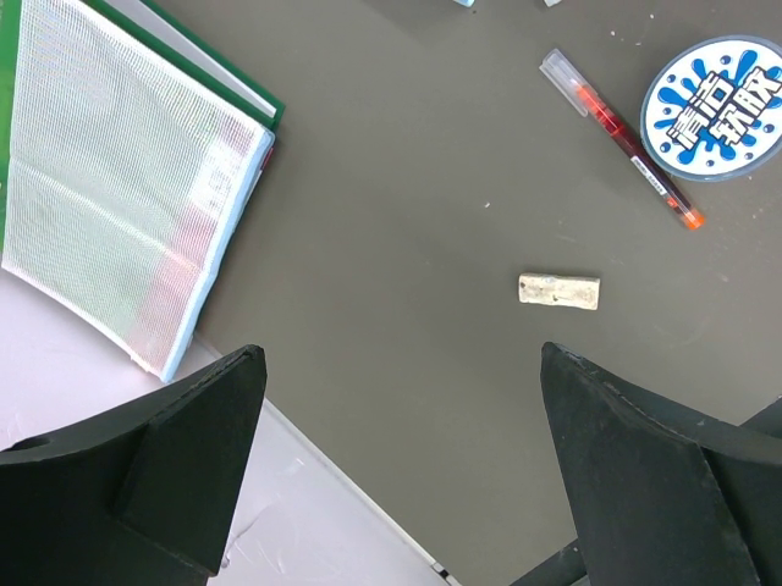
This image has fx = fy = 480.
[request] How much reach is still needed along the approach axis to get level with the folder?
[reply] 292 millimeters
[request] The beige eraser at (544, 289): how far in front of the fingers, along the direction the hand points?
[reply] 139 millimeters
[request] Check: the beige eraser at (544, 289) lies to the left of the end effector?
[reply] No
